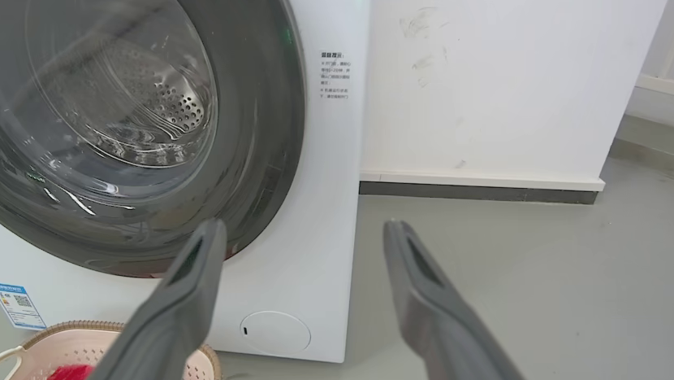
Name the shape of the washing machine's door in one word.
Round
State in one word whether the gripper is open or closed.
Open
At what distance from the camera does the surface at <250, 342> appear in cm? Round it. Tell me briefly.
Close to 63cm.
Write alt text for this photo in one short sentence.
A gripper faces a white front-loading washing machine with a laundry basket in front of it.
